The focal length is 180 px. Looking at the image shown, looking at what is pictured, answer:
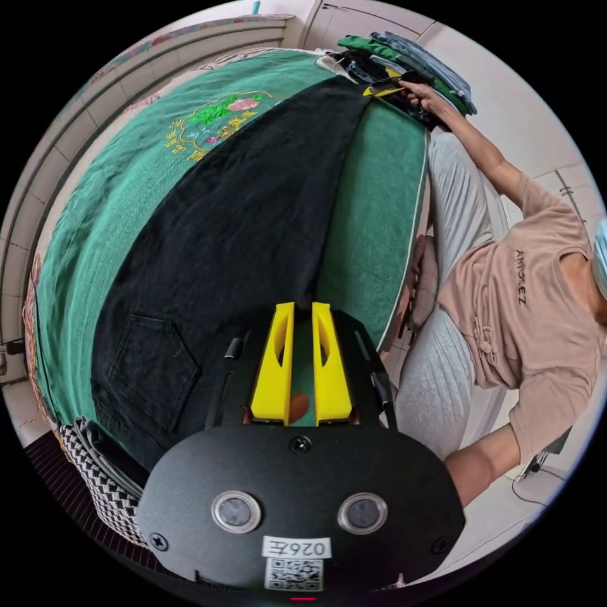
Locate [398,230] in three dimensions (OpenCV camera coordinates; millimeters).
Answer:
(168, -140, 277)

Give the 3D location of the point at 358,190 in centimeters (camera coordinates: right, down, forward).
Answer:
(9.5, -21.2, 27.1)

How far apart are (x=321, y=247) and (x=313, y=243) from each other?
14mm

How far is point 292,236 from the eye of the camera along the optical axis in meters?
0.240

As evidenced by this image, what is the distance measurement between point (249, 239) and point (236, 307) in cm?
9.4

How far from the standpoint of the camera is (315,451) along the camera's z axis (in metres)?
0.045

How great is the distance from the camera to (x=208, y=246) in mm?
212

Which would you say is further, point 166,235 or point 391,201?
point 391,201

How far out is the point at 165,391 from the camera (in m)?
0.191

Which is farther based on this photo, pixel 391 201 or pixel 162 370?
pixel 391 201

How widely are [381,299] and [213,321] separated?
0.792 ft

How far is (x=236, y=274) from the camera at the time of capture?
0.220m

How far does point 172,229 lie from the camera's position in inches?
7.86

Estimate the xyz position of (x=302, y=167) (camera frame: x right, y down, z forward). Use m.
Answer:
(-0.005, -0.238, 0.244)

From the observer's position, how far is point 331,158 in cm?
25.9

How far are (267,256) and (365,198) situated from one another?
206 millimetres

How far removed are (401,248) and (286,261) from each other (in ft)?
0.660

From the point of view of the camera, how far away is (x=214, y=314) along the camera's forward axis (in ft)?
0.699

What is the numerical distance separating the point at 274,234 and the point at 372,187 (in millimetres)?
214

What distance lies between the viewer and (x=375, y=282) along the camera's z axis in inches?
10.14
